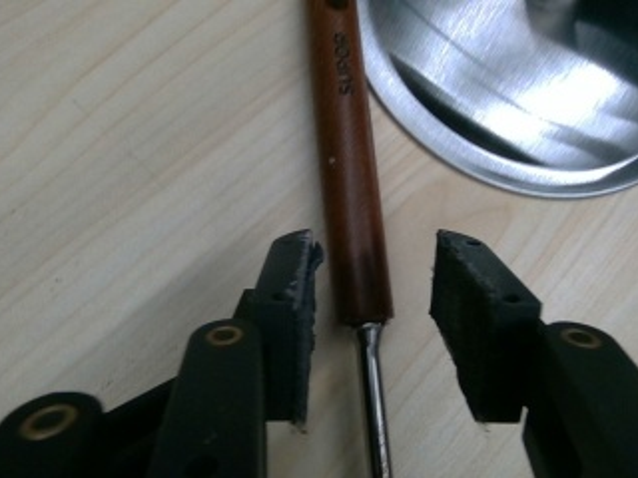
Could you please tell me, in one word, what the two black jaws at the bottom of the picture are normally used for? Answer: Gripping
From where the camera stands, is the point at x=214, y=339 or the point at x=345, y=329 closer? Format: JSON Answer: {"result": "point at x=214, y=339"}
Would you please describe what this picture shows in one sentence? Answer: A black two-fingered gripper is positioned around a utensil with a brown wooden handle and a thin metal shaft, lying on a light wood-grain surface beside a round, shiny metal object.
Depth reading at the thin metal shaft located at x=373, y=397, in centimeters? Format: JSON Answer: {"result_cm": 12}
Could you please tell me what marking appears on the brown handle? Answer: The word "SUPOR" is marked on it in dark letters.
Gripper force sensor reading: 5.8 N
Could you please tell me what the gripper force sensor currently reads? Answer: It reads 5.8 N.
